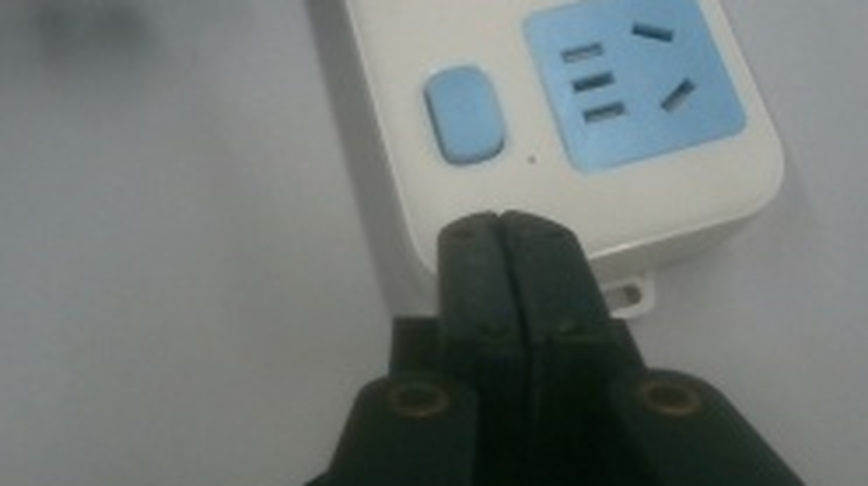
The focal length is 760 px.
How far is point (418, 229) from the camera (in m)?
0.138
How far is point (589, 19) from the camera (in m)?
0.148
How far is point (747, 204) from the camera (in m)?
0.138
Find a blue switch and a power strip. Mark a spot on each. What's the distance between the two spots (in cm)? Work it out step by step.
Blue switch: at (463, 103), depth ≈ 14.2 cm
Power strip: at (544, 92), depth ≈ 14.4 cm
Gap across the image ≈ 1.5 cm
Depth gap = 14.4 - 14.2 = 0.2 cm
Straight-line distance = sqrt(gap across the image^2 + depth gap^2) = sqrt(1.5^2 + 0.2^2) = 1.5 cm
